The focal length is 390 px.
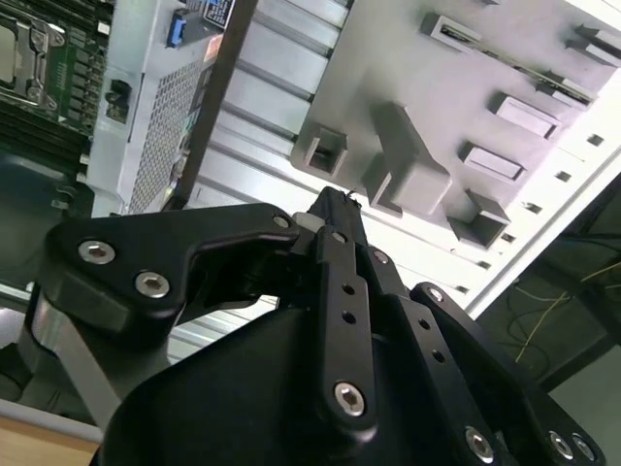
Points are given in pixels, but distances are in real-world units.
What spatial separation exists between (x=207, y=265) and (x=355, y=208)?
0.260 ft

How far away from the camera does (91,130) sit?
340mm

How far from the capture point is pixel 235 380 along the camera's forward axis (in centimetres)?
6.6

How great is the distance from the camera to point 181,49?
0.690 feet

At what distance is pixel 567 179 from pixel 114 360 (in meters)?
0.42

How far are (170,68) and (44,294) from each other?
6.50 inches

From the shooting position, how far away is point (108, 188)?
0.20 m

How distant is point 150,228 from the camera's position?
84 millimetres

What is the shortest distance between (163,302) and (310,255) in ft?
0.17

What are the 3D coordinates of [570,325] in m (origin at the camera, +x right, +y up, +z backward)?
(1.078, -0.392, -1.568)

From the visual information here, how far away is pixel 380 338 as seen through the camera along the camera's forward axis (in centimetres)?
9.6

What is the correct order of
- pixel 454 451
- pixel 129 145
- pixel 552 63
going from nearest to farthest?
1. pixel 454 451
2. pixel 129 145
3. pixel 552 63

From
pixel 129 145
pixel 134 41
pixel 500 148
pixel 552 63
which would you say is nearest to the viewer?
pixel 134 41

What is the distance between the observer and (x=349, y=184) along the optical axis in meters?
0.37

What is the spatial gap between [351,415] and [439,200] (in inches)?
7.22

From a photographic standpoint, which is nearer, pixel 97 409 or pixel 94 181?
pixel 97 409

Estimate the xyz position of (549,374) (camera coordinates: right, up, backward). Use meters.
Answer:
(1.095, -0.653, -1.729)

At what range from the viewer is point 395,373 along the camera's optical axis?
84mm

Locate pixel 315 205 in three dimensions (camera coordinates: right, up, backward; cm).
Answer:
(0.3, 1.1, -15.9)

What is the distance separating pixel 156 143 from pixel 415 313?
0.20 m

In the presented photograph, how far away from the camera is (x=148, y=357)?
70 mm

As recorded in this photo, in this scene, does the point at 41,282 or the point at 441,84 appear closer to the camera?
the point at 41,282
